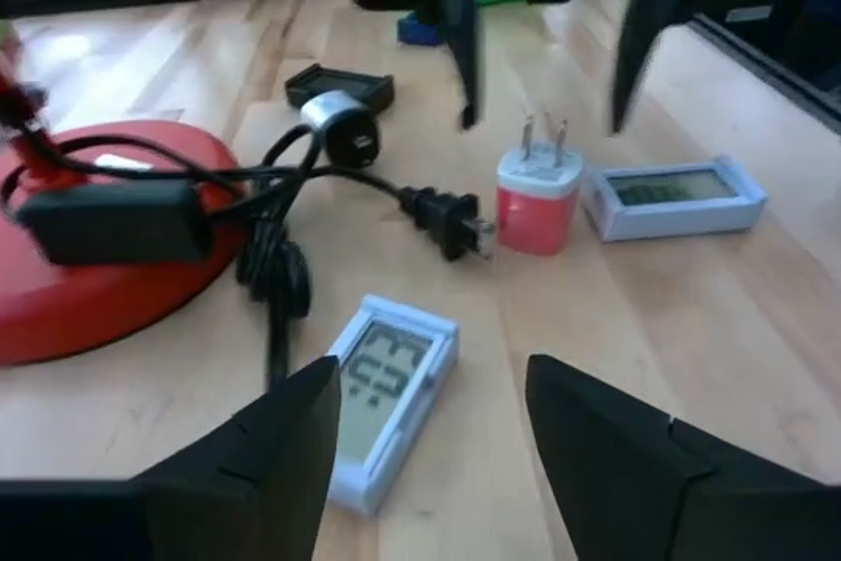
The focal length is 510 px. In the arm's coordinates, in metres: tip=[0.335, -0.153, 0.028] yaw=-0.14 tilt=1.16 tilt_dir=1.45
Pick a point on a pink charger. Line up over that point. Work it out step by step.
Pink charger: at (533, 203)
Going straight down, the gripper lands at: (435, 471)
Error right in the image ≈ 0.042 m
Error up in the image ≈ 0.090 m
Image right, in the arm's axes = (cos(yaw), sin(yaw)) = (cos(-0.14), sin(-0.14)) = (0.990, -0.140)
Image up, in the arm's axes = (-sin(yaw), cos(yaw)) = (0.140, 0.990)
Move = error right × image right + error up × image up = 0.042 × (0.990, -0.140) + 0.090 × (0.140, 0.990) = (0.054, 0.083) m
Target = tip + move = (0.335, -0.153) + (0.054, 0.083) = (0.389, -0.070) m
Length of the move = √(0.054² + 0.083²) = 0.099 m
Lined up already (within 0.02 m)? 0.099 ≥ 0.02, so no
